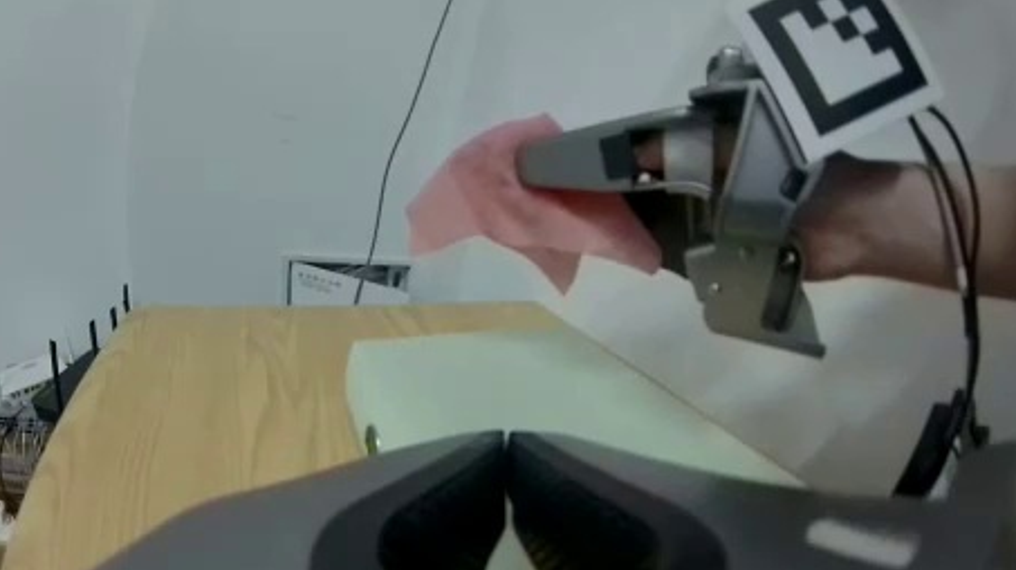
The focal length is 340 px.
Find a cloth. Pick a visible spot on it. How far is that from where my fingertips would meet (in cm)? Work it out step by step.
Where the fingertips would meet: at (518, 420), depth ≈ 11.0 cm
Cloth: at (478, 196), depth ≈ 21.1 cm
Ahead = object depth - fingertip depth = 21.1 - 11.0 = 10.1 cm
Right of the fingertips ≈ -1.8 cm
Down from the fingertips ≈ -9.7 cm
Distance = √(ahead² + right² + down²) = √(10.1² + (-1.8)² + (-9.7)²) = 14.1 cm
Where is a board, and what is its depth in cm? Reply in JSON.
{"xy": [494, 378], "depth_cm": 25.3}
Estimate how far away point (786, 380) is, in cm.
28.5
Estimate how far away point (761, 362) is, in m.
0.309
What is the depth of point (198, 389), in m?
0.221
